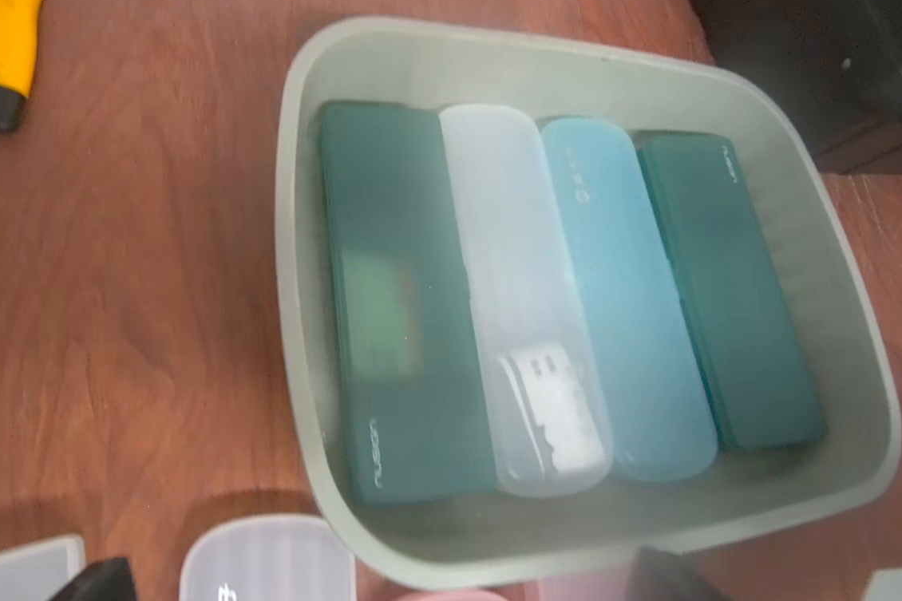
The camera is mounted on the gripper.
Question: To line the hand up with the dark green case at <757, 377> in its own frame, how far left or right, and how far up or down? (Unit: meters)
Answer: The sideways and vertical offset from the gripper's axis to the dark green case at <757, 377> is 0.224 meters right and 0.115 meters down.

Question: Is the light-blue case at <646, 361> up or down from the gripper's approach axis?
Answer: To aim directly at the light-blue case at <646, 361>, the end effector must shift, in its own frame, down.

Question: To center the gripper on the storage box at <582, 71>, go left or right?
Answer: Right for the storage box at <582, 71>.

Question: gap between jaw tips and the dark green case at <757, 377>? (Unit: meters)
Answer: Around 0.320 meters to the dark green case at <757, 377>.

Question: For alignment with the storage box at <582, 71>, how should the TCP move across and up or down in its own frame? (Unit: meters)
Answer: The alignment correction needed for the storage box at <582, 71> in the gripper's frame is 0.120 meters right and 0.039 meters up.

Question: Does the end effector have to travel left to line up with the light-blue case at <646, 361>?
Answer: No.

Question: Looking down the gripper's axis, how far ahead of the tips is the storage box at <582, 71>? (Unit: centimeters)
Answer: Still 28.4 centimeters.

